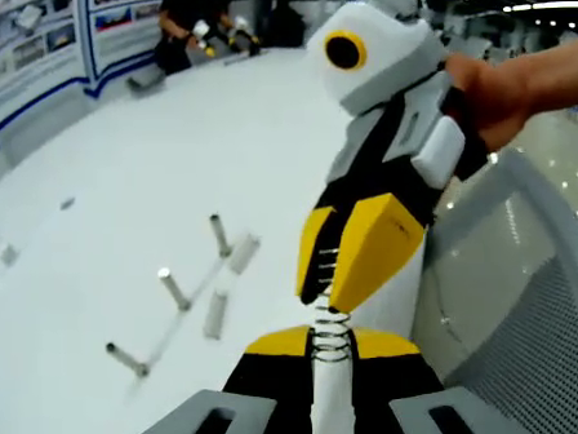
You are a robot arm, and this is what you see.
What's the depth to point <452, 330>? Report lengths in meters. The camera is 0.235 m from point <452, 330>.
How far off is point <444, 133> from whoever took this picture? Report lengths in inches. Approximately 4.0 in.
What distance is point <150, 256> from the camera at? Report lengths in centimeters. The depth is 32.0 cm.
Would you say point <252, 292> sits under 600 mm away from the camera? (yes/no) Yes
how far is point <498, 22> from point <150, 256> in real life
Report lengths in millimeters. roughly 6533 mm
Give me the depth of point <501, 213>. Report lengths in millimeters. Maybe 227 mm.
